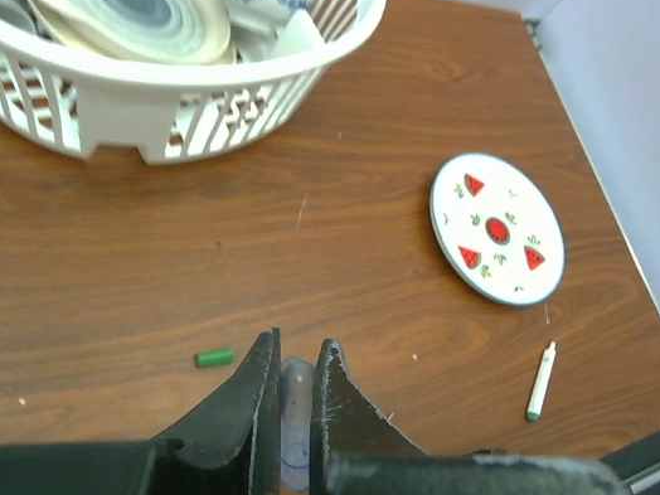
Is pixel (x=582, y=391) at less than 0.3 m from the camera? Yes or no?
no
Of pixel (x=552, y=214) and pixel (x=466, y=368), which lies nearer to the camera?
pixel (x=466, y=368)
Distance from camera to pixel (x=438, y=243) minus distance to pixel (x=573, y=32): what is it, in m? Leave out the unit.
-0.293
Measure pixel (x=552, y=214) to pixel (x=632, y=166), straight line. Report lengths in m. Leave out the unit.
0.252
